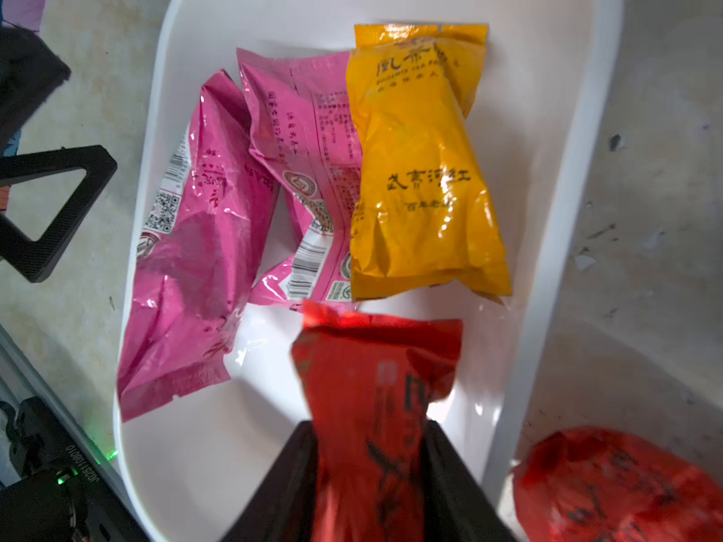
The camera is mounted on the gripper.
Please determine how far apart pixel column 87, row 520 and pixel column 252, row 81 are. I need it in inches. 13.2
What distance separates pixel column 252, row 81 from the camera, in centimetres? 11.8
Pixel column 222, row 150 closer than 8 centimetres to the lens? No.
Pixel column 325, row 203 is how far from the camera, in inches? 4.6
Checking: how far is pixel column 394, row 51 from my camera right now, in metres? 0.108
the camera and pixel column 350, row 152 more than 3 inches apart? Yes.
